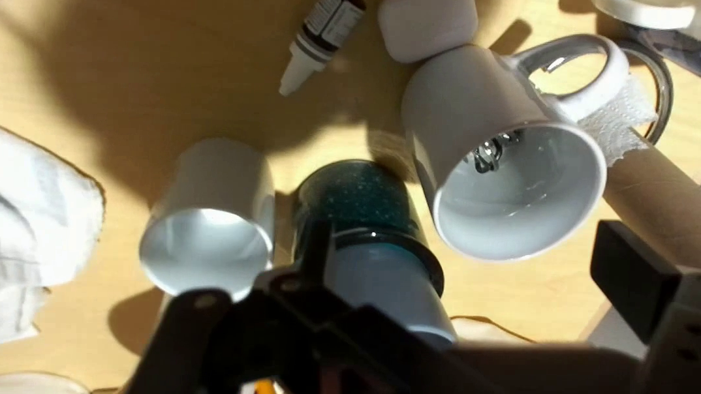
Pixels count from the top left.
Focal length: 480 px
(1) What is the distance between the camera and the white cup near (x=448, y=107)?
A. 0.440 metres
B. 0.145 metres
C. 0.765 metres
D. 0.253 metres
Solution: D.
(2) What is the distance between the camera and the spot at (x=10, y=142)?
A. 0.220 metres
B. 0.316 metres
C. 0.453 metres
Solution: B.
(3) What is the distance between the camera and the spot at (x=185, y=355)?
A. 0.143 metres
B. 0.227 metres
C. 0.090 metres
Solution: C.
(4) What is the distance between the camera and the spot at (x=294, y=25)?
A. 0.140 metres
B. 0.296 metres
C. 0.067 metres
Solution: B.
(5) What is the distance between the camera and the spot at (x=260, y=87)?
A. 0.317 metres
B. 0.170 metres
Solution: A.
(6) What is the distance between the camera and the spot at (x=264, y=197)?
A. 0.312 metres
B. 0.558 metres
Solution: A.
